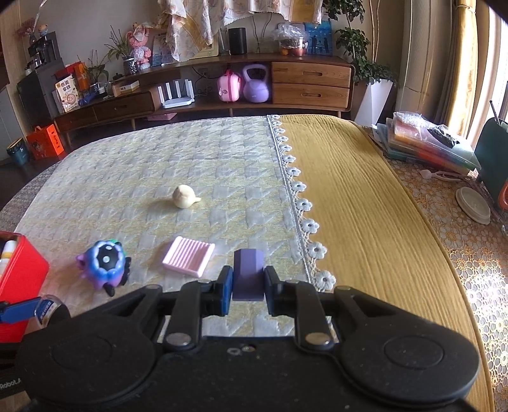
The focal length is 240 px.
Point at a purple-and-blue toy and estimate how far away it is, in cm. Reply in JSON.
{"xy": [105, 263], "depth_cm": 19.2}
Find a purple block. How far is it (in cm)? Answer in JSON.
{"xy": [248, 276], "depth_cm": 13.0}
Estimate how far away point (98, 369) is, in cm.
3.8
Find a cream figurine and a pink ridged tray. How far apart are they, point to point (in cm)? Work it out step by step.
Cream figurine: at (184, 196), depth ~ 28.0 cm
Pink ridged tray: at (189, 255), depth ~ 23.6 cm
Gap in the image plane ~ 6.6 cm
Depth gap = 28.0 - 23.6 = 4.4 cm
Total distance = sqrt(gap in the image plane**2 + depth gap**2) = sqrt(6.6**2 + 4.4**2) = 7.9 cm
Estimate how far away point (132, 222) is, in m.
0.283
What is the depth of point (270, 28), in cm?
130.0
